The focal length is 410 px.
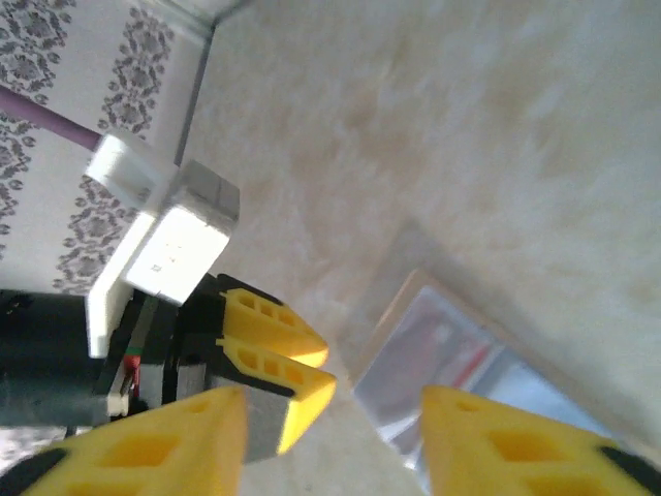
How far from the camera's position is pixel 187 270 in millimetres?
144

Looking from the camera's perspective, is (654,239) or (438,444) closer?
(438,444)

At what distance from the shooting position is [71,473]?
0.058 meters

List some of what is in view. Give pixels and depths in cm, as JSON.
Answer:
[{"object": "reddish credit card", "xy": [446, 346], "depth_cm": 25.1}]

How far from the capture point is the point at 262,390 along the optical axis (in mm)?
160

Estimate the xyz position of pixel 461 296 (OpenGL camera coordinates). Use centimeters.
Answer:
(8.2, -2.7, -25.5)

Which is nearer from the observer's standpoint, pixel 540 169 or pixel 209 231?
pixel 209 231

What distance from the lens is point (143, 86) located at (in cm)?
62.6

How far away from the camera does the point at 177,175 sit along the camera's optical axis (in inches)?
5.59

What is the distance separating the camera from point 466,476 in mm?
68

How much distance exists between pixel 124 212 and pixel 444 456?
0.649 meters

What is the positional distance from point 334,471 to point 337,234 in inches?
7.15

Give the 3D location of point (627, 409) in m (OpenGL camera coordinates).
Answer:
(0.137, -0.073, -0.186)

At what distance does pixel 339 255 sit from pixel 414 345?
0.103m

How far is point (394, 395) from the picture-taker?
0.870ft

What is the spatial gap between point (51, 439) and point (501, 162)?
682 millimetres

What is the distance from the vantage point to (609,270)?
0.202 meters
